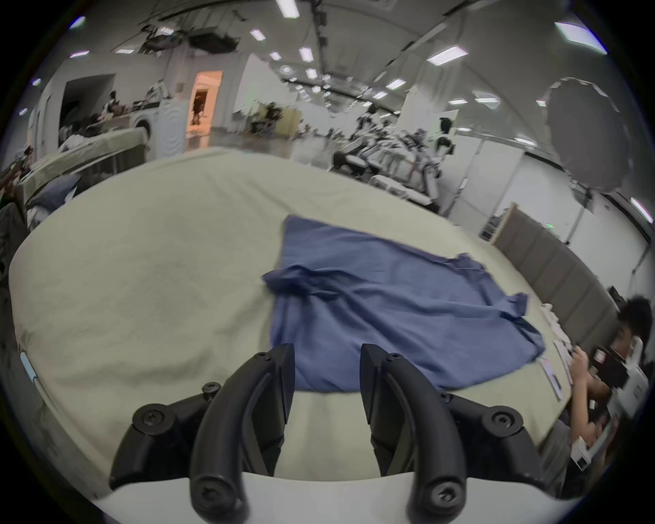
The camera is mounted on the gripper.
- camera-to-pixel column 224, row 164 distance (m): 0.544
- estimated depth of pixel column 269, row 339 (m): 0.170
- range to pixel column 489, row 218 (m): 2.141
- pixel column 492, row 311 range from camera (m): 0.307
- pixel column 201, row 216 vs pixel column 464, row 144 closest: pixel column 201, row 216
